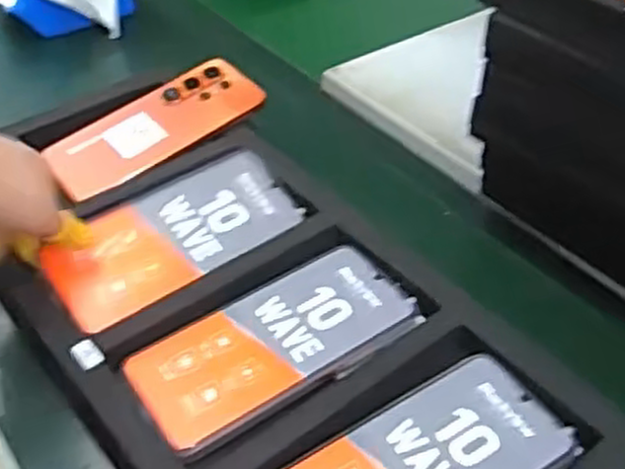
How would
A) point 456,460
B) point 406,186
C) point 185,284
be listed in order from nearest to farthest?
point 456,460 → point 185,284 → point 406,186

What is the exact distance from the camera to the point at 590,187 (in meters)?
0.47

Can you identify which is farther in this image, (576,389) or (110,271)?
(110,271)

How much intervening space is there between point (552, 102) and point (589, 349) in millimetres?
151

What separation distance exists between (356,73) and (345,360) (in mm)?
327

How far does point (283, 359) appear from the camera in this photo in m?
0.47

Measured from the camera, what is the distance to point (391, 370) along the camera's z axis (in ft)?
1.51

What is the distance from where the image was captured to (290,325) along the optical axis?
487 mm

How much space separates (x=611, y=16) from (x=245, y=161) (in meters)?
0.28

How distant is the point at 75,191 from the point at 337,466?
0.29 meters

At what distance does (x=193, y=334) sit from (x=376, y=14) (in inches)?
23.24

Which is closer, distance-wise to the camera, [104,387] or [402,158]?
[104,387]

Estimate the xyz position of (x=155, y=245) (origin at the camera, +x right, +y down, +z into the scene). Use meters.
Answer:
(-0.105, 0.007, 0.526)

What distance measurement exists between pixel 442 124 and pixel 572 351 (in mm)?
247

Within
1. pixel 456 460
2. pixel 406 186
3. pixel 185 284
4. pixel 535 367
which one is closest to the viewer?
pixel 456 460

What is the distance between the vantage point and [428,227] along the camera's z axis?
56.6 centimetres

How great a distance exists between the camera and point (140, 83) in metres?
0.67

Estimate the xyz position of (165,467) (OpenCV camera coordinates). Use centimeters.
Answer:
(-7.6, 12.0, 41.3)

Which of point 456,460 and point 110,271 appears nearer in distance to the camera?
point 456,460

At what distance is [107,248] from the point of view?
520 millimetres

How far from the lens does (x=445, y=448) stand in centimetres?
42.5

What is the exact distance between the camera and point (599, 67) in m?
0.43

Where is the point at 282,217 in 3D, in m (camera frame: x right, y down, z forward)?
(-0.021, -0.012, 0.552)
